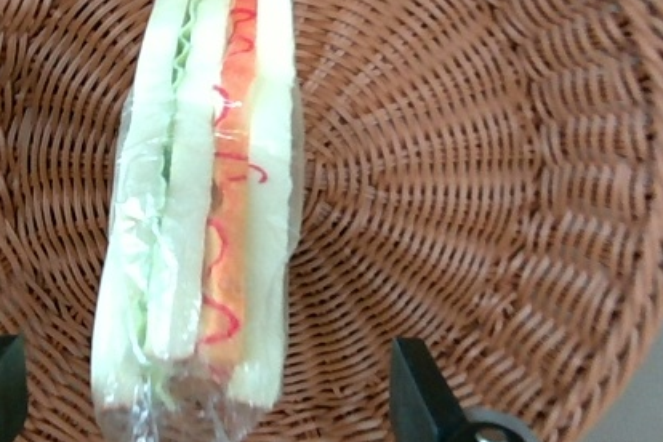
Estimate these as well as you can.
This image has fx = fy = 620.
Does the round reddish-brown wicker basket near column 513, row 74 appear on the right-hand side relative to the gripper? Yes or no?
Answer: yes
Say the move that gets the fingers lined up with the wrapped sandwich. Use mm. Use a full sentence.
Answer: To aim the arm at the wrapped sandwich, jog it 2 millimetres left and 32 millimetres up.
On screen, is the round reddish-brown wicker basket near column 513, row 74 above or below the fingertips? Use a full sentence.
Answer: The round reddish-brown wicker basket near column 513, row 74 appears above the fingertips in the photo.
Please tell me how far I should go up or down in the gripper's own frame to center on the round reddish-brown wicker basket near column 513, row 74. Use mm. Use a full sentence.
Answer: In the gripper's frame, the vertical correction needed to align with the round reddish-brown wicker basket near column 513, row 74 is 66 millimetres up.
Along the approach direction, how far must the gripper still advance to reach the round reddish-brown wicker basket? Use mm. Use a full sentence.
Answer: The round reddish-brown wicker basket lies ahead of the gripper tips, along the gripper axis, by 101 millimetres.
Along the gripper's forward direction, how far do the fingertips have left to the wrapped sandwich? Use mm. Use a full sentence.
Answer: For the fingertips to be even with the wrapped sandwich, the arm must advance 8 millimetres.
